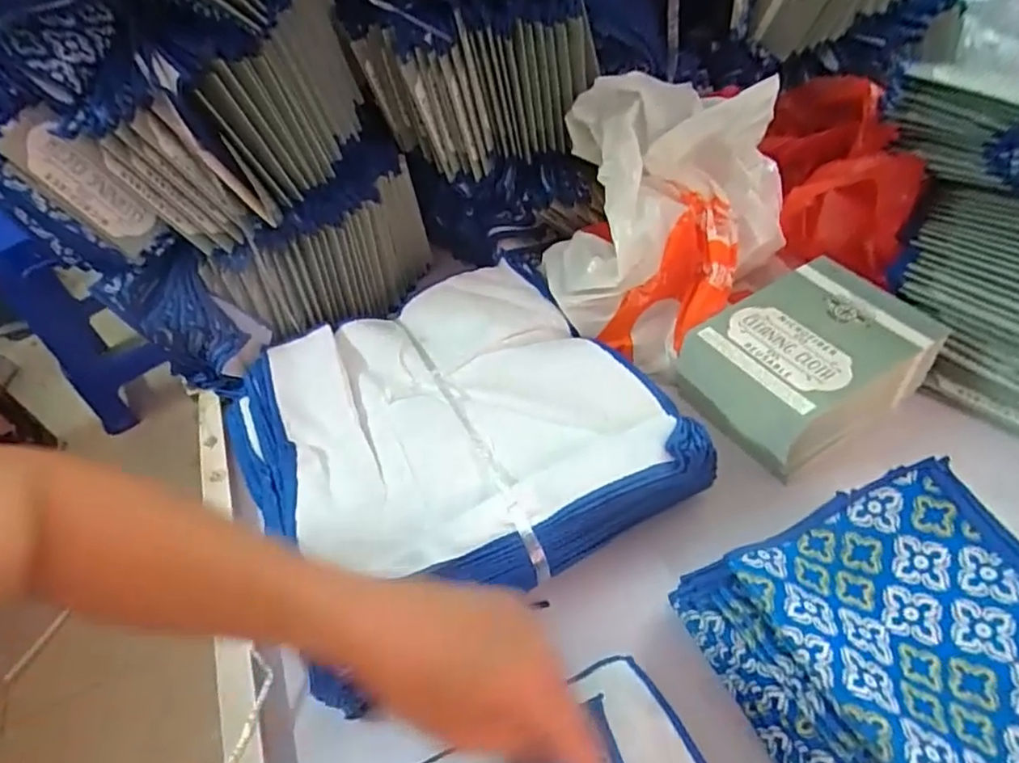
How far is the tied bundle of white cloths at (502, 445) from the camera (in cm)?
49.3
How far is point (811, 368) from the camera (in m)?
0.457
